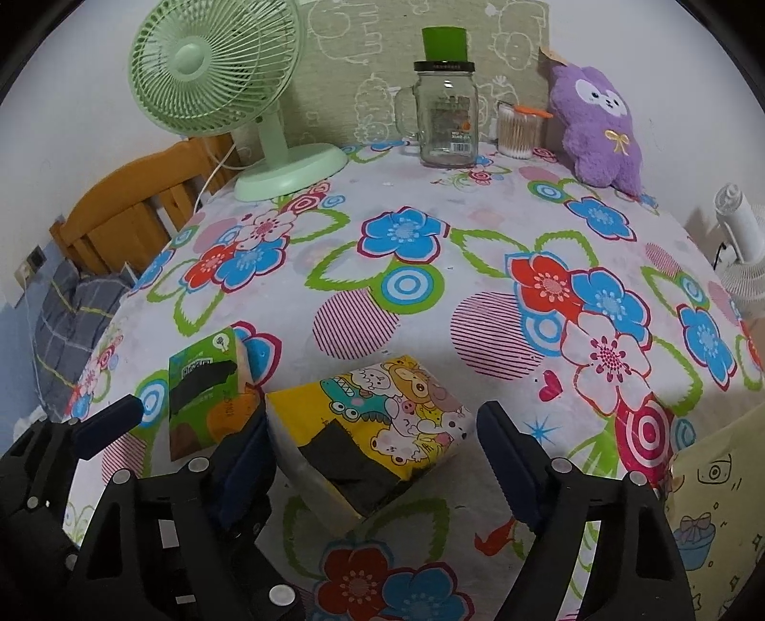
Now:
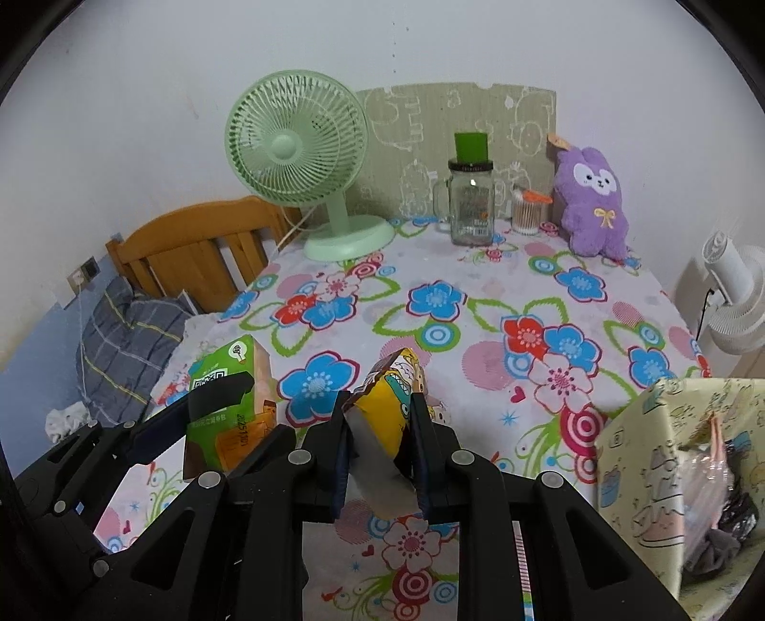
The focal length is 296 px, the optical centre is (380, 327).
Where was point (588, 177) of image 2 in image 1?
[594, 95]
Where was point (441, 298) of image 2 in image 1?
[411, 230]
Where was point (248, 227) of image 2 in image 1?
[180, 179]
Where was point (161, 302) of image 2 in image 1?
[103, 280]
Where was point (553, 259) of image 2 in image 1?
[559, 186]
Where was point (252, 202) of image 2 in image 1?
[182, 149]
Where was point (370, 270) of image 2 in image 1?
[311, 202]
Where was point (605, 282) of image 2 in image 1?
[627, 218]
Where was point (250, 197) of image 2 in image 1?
[179, 142]
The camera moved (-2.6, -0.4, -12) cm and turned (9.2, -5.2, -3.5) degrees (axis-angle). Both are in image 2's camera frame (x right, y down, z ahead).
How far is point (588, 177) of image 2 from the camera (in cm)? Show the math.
Match in image 1: (594, 95)
Lens distortion: too large to triangulate
Depth by eye ≈ 35.5 cm
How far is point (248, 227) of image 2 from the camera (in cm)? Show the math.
Match in image 1: (180, 179)
Lens distortion: too large to triangulate
Depth by eye ≈ 63.8 cm
